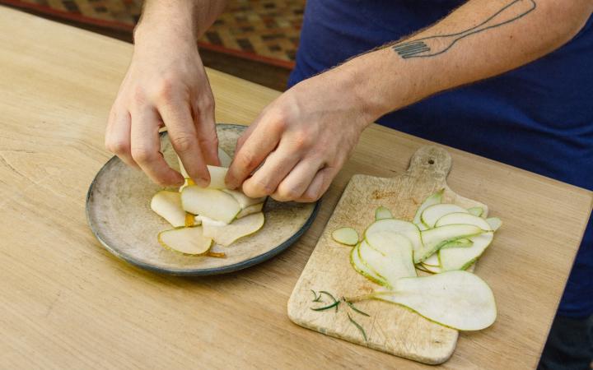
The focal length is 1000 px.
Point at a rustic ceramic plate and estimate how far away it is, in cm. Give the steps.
Pixel: (142, 224)
Endpoints: (86, 208), (301, 234)
Size in pixels = √((301 − 86)² + (234 − 208)²) = 217 px
Actual size ≈ 25.2 cm
Distance from the camera = focal length × actual size / size in pixels = 1000 × 25.2 / 217 = 116.1 cm
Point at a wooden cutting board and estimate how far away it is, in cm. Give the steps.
Pixel: (349, 283)
Endpoints: (357, 342), (420, 148)
Size in pixels = √((420 − 357)² + (342 − 148)²) = 204 px
Actual size ≈ 22.7 cm
Distance from the camera = focal length × actual size / size in pixels = 1000 × 22.7 / 204 = 111.3 cm
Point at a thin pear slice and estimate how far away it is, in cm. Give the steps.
Pixel: (447, 299)
Endpoints: (376, 292), (496, 308)
Size in pixels = √((496 − 376)² + (308 − 292)²) = 121 px
Actual size ≈ 13.1 cm
Distance from the camera = focal length × actual size / size in pixels = 1000 × 13.1 / 121 = 108.3 cm
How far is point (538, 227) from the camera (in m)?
1.21
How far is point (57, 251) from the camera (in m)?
1.14
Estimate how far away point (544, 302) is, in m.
1.10
